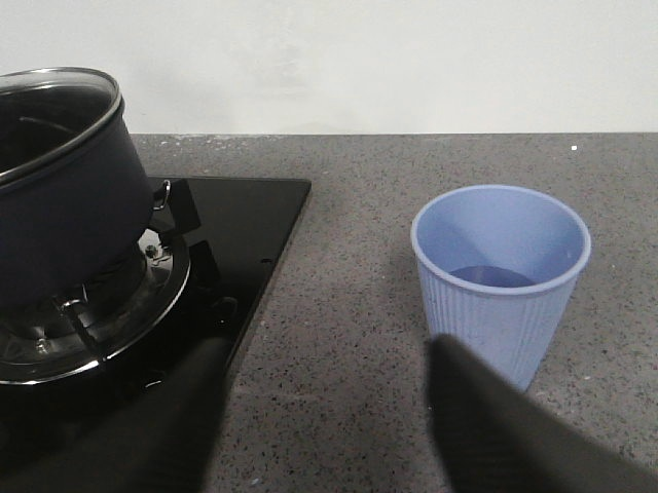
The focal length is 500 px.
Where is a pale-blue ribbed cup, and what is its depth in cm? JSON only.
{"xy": [478, 230], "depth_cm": 29.5}
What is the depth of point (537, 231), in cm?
27.4
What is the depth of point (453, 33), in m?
0.476
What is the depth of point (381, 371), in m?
0.321
